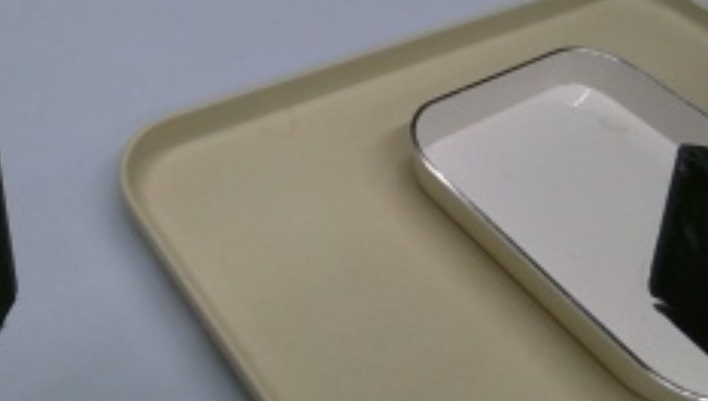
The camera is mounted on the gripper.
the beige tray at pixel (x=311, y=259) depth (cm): 22.6
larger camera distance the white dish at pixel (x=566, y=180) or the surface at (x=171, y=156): white dish at pixel (x=566, y=180)
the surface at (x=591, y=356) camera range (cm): 23.1
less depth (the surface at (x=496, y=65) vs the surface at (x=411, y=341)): surface at (x=411, y=341)
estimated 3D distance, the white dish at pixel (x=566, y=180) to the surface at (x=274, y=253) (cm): 13.8
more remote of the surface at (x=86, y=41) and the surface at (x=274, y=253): surface at (x=86, y=41)
